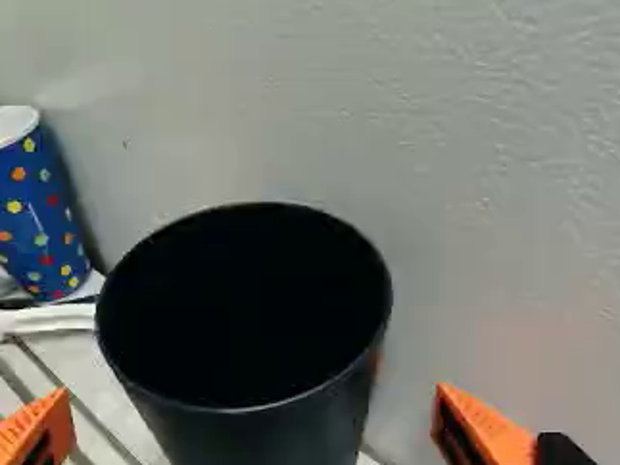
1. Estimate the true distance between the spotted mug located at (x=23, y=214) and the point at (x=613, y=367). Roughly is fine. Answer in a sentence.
That's roughly 35 centimetres.
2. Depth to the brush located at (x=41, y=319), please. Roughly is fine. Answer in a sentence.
That's 32 centimetres.
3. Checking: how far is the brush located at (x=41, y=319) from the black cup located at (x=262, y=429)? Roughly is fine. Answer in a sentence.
I'd say 29 centimetres.
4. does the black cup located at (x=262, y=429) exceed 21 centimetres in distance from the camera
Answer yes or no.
No
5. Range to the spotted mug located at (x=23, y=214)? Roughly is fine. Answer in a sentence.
It's roughly 31 centimetres from the lens.
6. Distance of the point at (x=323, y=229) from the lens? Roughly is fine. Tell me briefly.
Approximately 16 centimetres.
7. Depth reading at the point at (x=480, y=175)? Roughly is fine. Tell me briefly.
Close to 14 centimetres.
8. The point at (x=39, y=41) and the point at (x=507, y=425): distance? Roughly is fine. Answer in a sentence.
It's about 32 centimetres.
